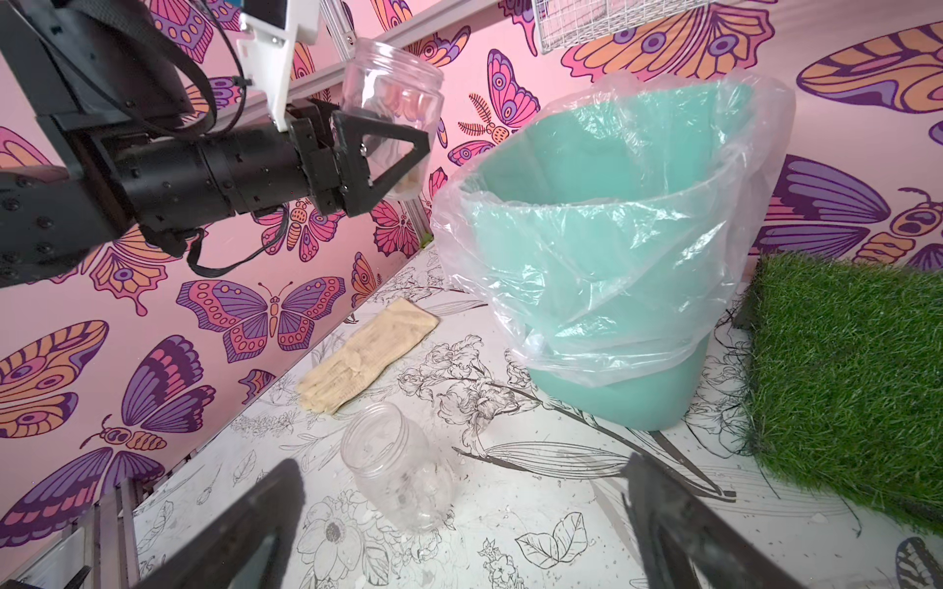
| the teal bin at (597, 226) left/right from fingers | Right 3.2 inches. |
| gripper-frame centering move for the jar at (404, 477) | Left 2.2 inches / down 7.4 inches. |
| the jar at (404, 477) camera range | 11.7 inches. |
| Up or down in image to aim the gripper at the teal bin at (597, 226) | Up. |
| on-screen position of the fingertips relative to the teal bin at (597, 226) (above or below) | Below. |
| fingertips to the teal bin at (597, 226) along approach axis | 5.5 inches. |
